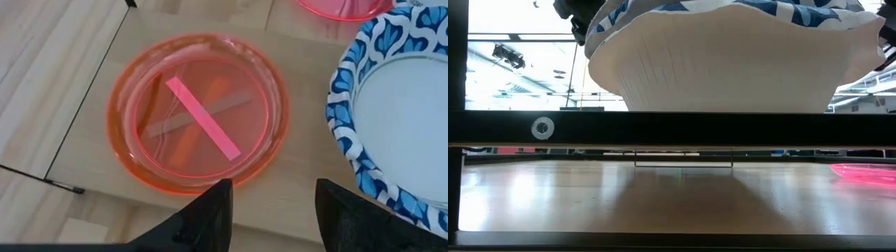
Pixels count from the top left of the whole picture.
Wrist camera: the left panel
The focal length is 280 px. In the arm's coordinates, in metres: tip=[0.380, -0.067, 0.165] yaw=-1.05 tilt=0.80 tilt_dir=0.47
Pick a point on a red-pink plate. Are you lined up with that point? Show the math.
Red-pink plate: pixel (198, 112)
Spot straight below the gripper: (258, 245)
Error right in the image ≈ -0.055 m
Error up in the image ≈ 0.107 m
Image right, in the arm's axes = (cos(yaw), sin(yaw)) = (cos(-1.05), sin(-1.05)) = (0.498, -0.867)
Image up, in the arm's axes = (-sin(yaw), cos(yaw)) = (0.867, 0.498)
Move = error right × image right + error up × image up = -0.055 × (0.498, -0.867) + 0.107 × (0.867, 0.498) = (0.065, 0.101) m
Target = tip + move = (0.380, -0.067) + (0.065, 0.101) = (0.445, 0.034) m
Distance to move = √(0.065² + 0.101²) = 0.120 m
Lined up (within 0.02 m)? 0.120 ≥ 0.02, so no
